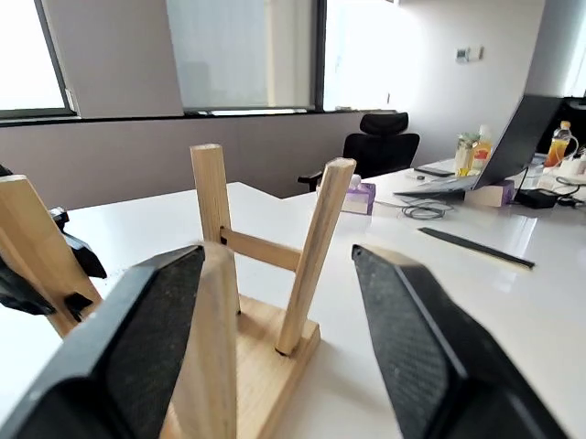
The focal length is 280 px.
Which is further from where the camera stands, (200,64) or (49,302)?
(200,64)

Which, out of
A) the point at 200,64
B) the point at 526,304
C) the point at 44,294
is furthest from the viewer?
the point at 200,64

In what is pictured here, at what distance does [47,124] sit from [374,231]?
1.312 m

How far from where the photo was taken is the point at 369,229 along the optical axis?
2.202 ft

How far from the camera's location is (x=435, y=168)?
1.197m

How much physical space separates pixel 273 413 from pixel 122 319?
233mm

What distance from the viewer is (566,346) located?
0.342 meters

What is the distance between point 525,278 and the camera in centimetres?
47.9

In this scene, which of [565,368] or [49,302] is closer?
[49,302]

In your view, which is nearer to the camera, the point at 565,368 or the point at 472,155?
the point at 565,368

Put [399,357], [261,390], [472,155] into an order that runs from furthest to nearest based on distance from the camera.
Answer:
[472,155]
[261,390]
[399,357]

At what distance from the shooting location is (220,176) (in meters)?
0.246

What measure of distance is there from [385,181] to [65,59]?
1328 mm

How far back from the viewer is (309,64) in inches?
73.85

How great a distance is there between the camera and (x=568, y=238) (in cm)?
61.8

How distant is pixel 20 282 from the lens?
183 millimetres

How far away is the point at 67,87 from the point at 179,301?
1.481 metres

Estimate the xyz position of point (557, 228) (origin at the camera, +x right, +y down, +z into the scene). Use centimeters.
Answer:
(65.5, -1.7, 66.5)

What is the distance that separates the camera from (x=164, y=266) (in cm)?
7.7

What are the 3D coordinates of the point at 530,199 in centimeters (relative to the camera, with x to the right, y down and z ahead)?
(70.1, -10.1, 79.2)

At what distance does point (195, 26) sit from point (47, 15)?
646mm

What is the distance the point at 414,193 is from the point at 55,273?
905 millimetres

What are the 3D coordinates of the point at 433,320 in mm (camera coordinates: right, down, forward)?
(32, 19, 60)
